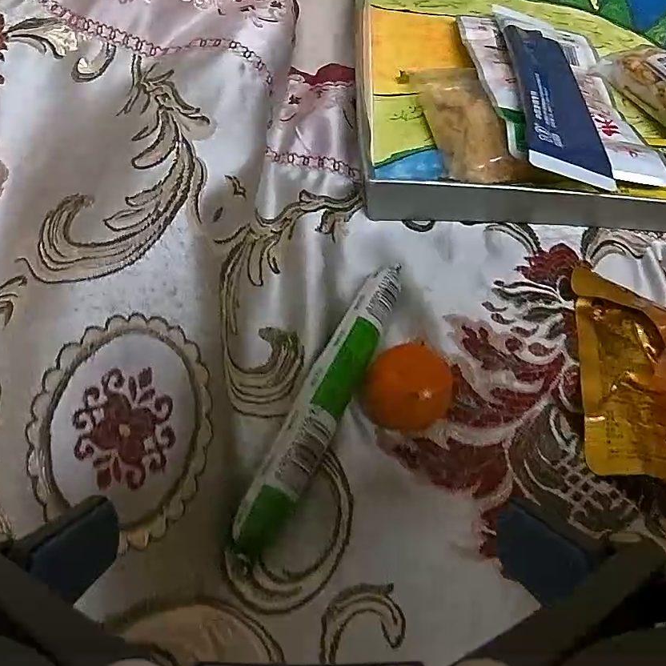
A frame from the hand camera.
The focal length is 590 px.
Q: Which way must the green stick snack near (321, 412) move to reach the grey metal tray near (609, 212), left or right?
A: Right
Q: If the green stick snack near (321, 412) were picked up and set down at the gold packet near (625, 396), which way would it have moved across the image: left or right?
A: Right
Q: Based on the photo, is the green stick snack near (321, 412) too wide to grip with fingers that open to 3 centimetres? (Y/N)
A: N
